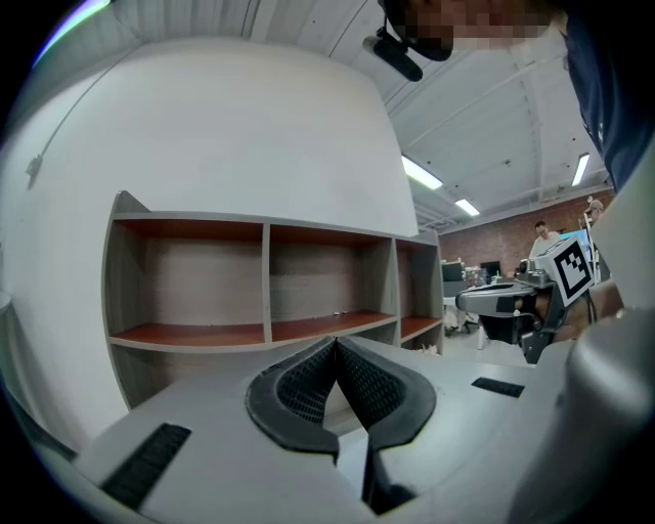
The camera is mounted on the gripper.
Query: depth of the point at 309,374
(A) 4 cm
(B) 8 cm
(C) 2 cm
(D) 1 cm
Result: (B) 8 cm
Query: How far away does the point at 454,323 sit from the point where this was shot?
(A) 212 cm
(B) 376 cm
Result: (A) 212 cm
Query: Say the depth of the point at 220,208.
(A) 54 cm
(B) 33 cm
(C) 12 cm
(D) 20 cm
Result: (B) 33 cm
